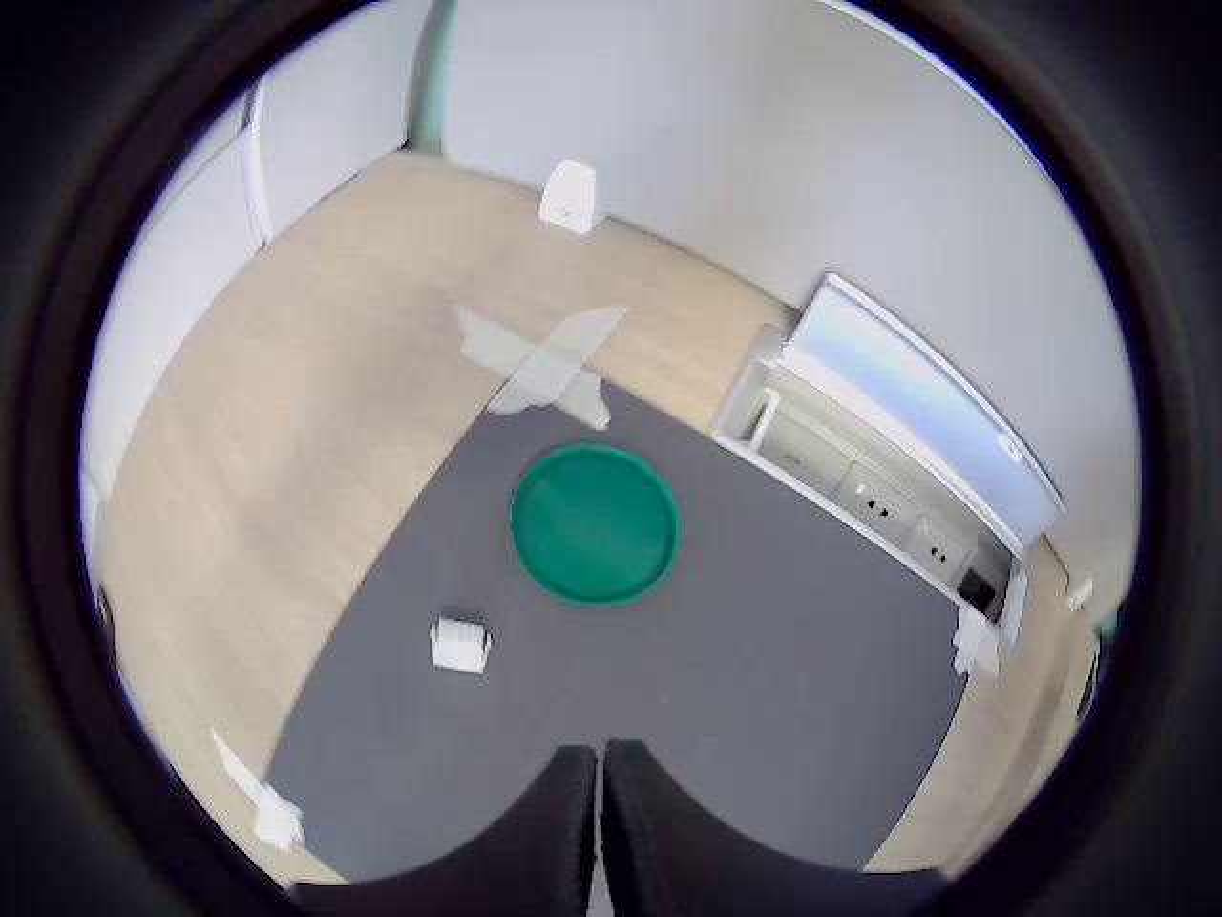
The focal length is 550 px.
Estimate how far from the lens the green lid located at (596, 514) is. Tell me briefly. The green lid located at (596, 514) lies at roughly 0.283 m from the camera.
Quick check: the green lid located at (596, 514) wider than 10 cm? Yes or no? No.
